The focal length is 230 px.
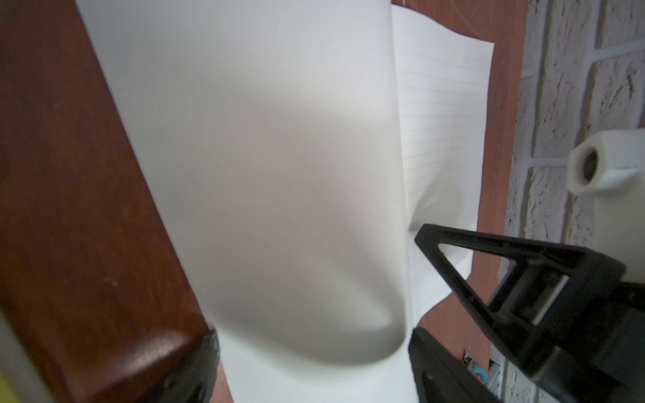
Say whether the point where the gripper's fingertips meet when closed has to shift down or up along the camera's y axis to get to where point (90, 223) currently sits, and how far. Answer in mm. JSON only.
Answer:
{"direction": "up", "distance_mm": 45}

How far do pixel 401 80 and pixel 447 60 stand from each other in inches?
2.24

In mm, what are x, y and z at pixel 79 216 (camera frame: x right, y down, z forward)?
(-74, 3, 70)

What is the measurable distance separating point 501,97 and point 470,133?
0.071 metres

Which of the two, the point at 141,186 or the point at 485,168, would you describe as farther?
the point at 485,168

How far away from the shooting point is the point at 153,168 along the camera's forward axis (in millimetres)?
79

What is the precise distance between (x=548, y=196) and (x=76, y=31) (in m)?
0.513

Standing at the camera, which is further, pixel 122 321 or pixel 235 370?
pixel 235 370

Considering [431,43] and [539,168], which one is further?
[539,168]

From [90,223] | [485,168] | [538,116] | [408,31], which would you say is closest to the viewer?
[90,223]

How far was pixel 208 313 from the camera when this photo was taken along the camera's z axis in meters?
0.094

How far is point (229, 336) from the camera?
0.323 feet

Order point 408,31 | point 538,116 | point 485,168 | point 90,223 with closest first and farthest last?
point 90,223, point 408,31, point 485,168, point 538,116

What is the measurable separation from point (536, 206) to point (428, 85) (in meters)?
0.354

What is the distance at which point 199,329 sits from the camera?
9.4cm

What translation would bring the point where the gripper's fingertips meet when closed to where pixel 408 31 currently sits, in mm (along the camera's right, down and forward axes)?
(54, -149, 41)

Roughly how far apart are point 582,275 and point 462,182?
0.105 m

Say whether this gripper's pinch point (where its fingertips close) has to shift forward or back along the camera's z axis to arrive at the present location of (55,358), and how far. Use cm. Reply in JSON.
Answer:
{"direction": "back", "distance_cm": 2.4}

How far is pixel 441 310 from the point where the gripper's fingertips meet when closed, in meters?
0.169

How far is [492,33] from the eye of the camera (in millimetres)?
199

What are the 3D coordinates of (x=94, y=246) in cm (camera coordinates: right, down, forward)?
(-7.2, 1.2, 7.3)

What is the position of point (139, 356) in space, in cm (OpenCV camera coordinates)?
(-6.7, 5.3, 8.4)

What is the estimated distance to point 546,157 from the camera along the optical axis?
13.41 inches

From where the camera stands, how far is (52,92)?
63mm

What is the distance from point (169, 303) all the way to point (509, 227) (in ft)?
1.654

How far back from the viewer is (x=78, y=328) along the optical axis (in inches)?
2.89

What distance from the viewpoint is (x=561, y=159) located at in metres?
0.332
